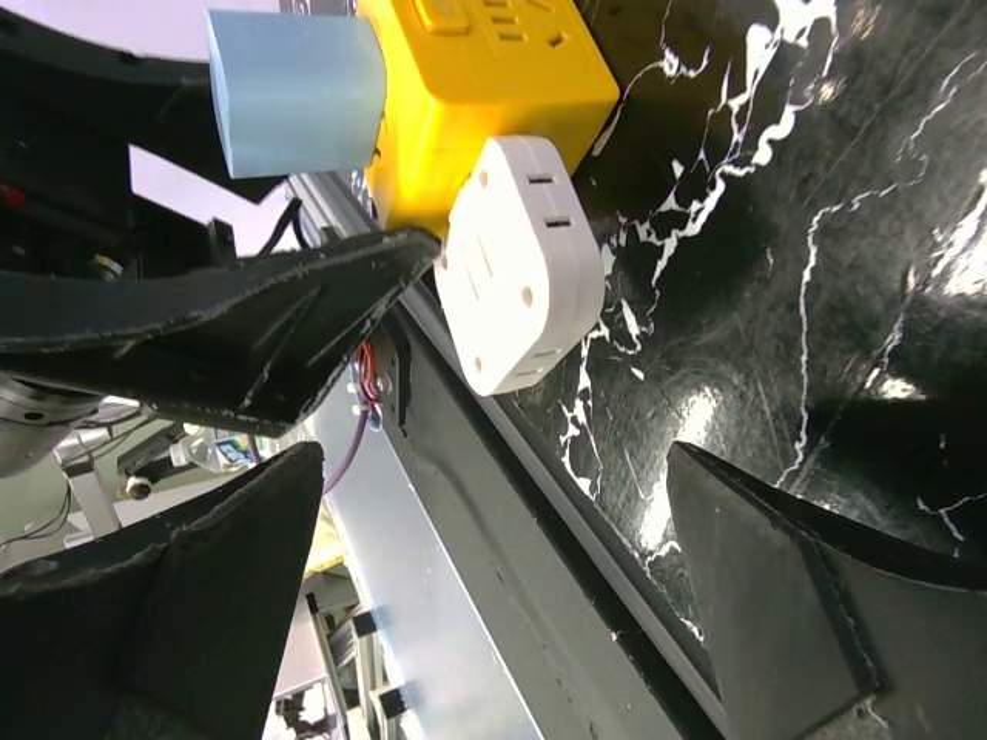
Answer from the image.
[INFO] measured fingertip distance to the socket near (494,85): 9.3 cm
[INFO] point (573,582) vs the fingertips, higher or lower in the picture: lower
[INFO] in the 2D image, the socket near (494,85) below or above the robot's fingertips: above
